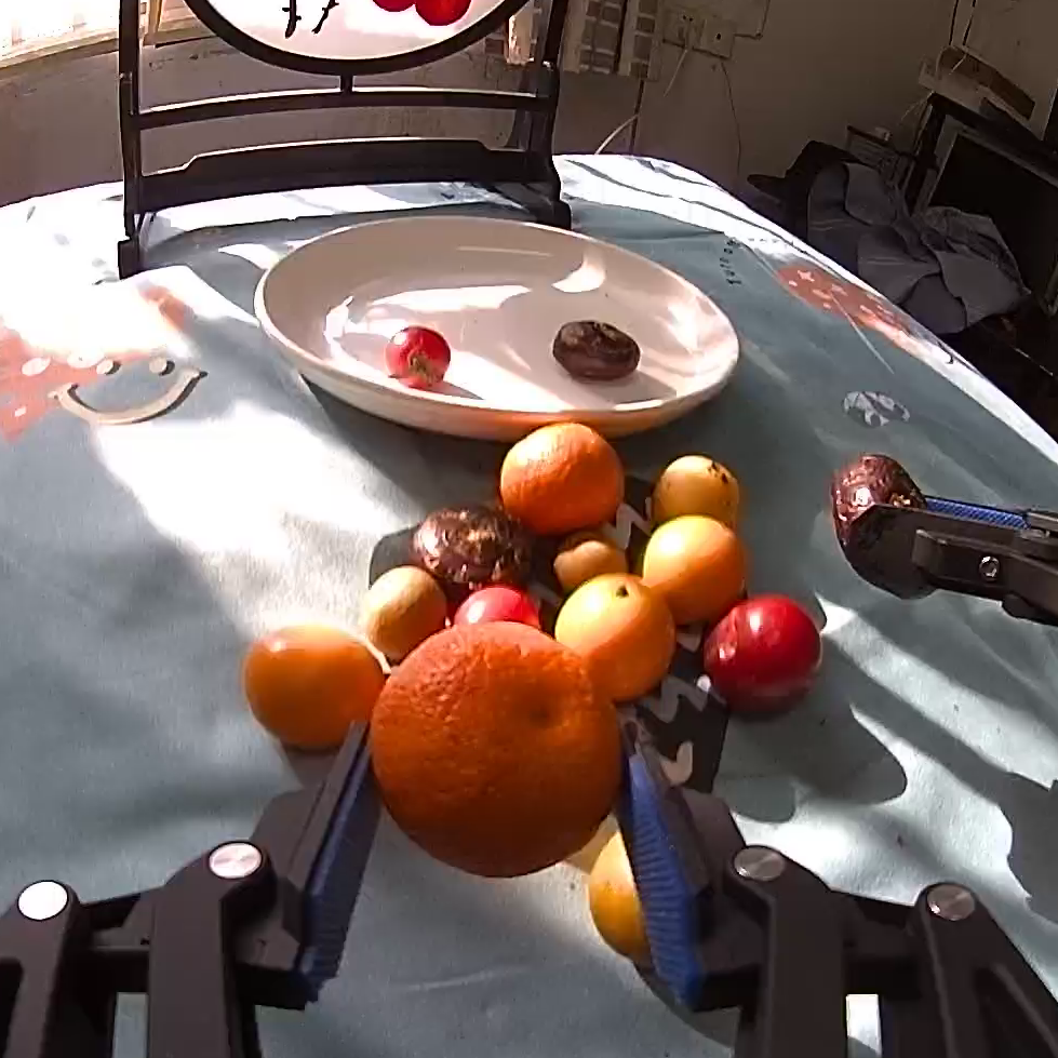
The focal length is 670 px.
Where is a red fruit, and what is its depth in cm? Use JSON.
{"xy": [417, 353], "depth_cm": 27.6}
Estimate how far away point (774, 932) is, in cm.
6.4
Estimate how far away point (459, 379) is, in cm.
31.1
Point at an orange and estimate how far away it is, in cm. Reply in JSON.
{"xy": [495, 745], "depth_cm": 9.7}
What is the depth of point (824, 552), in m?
0.268
